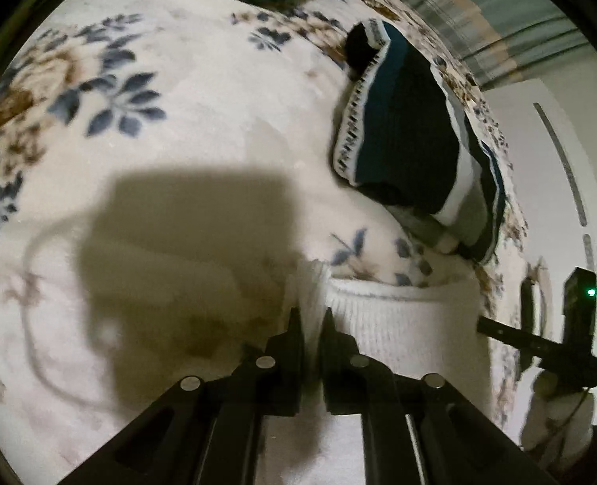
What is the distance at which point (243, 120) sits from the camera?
13.8 cm

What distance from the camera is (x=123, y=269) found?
0.091 meters

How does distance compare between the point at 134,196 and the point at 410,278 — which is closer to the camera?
the point at 134,196

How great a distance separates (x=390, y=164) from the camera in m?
0.144

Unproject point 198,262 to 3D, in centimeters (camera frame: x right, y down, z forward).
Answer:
(-4.9, 0.9, 11.1)

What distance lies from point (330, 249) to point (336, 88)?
151 millimetres

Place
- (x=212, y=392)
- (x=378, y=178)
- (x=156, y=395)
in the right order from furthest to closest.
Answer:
(x=378, y=178), (x=156, y=395), (x=212, y=392)

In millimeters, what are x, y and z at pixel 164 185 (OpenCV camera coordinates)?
(-69, -30, 108)

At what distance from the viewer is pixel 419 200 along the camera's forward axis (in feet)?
0.521

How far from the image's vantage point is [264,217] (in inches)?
5.28

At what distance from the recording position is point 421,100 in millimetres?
153

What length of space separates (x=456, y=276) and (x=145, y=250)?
299 mm

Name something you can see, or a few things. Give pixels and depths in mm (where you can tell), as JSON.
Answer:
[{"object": "folded striped knit garment", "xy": [405, 140], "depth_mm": 144}, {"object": "floral fleece blanket", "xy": [155, 204], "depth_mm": 105}, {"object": "white ribbed garment", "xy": [405, 326]}]

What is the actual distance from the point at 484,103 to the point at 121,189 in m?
1.205

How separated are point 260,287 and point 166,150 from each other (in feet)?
0.301

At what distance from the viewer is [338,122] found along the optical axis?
0.181 meters

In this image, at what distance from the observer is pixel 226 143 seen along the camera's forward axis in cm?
13.0

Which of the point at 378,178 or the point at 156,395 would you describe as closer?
the point at 156,395
